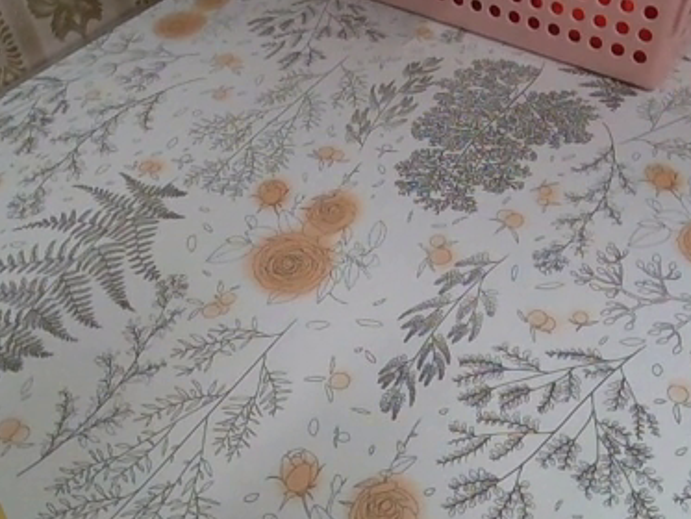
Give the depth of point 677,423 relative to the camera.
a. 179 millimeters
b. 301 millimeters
b. 301 millimeters
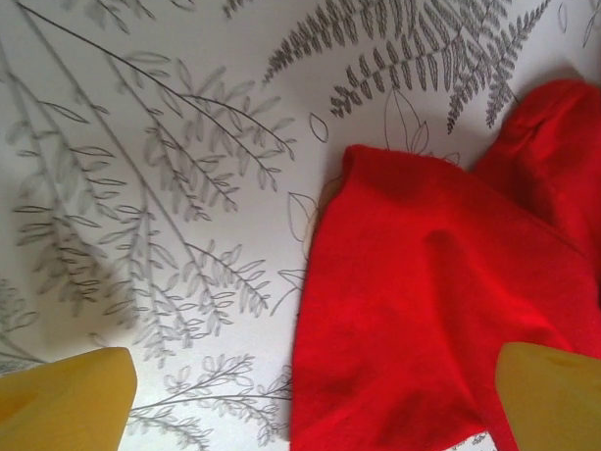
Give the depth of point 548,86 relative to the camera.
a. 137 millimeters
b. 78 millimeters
a. 137 millimeters
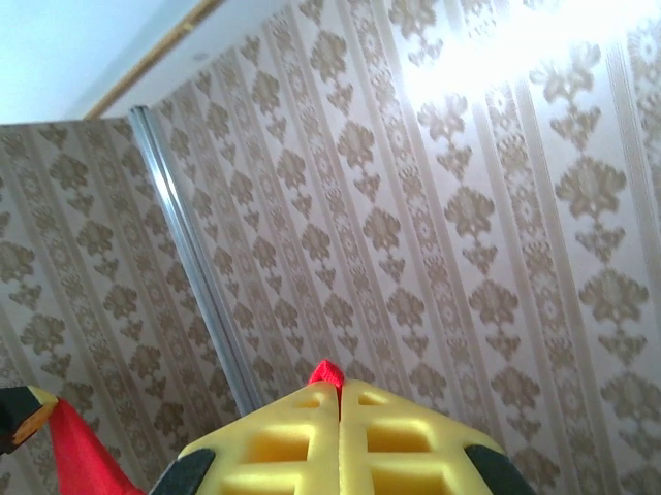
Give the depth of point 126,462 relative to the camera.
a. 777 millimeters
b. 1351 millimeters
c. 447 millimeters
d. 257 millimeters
a. 777 millimeters
